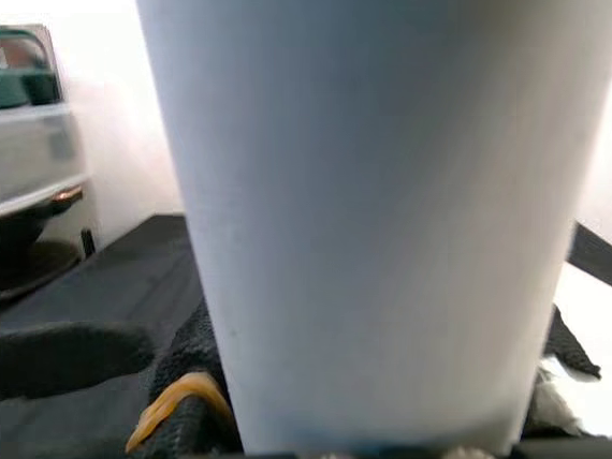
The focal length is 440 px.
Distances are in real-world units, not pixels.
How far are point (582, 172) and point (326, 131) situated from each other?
0.031 metres

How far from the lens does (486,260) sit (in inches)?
1.92

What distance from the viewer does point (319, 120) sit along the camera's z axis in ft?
0.136

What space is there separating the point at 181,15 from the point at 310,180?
21 millimetres

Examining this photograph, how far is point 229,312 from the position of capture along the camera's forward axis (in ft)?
0.196

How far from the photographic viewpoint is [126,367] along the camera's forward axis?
145 mm

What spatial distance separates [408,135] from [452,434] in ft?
0.147

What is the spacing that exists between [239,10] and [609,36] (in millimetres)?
36

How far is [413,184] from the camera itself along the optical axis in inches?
1.72

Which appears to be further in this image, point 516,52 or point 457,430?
point 457,430

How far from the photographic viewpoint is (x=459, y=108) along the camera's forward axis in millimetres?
41

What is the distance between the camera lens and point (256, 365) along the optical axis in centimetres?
6.1

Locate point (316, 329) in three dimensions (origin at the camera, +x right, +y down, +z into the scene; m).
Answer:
(0.001, 0.012, 0.053)

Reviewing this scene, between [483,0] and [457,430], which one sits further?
[457,430]

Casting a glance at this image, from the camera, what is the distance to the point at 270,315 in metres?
0.055

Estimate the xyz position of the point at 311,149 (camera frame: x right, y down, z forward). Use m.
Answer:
(0.001, -0.008, 0.043)

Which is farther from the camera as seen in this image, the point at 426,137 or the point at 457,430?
the point at 457,430

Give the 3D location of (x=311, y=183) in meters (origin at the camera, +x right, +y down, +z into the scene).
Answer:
(0.001, -0.005, 0.045)

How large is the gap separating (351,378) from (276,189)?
2.7cm

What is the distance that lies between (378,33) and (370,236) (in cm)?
2.0

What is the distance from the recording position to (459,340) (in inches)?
2.11
